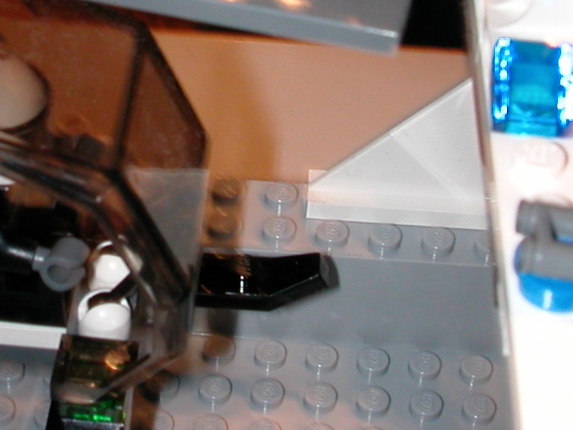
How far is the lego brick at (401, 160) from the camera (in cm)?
21.5
